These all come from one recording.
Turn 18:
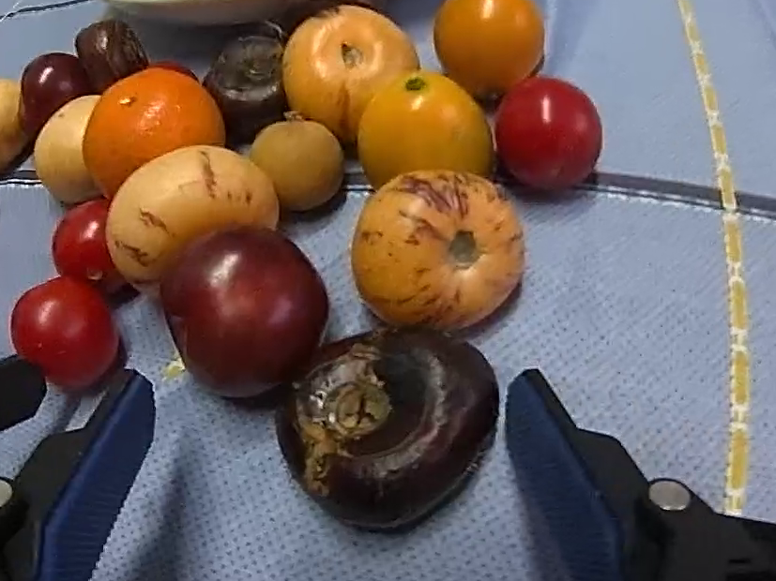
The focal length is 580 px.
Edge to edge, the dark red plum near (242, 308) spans 3.7 cm.
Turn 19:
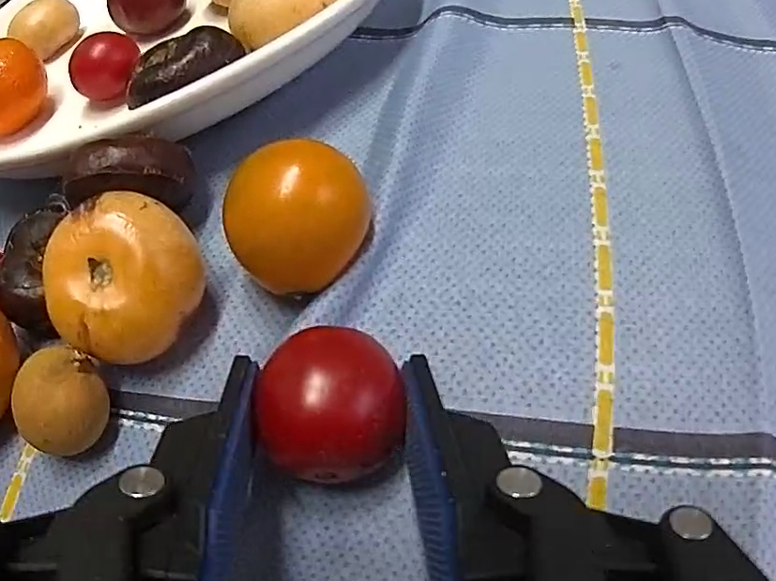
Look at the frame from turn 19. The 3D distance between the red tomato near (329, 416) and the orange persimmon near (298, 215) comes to 5.0 cm.
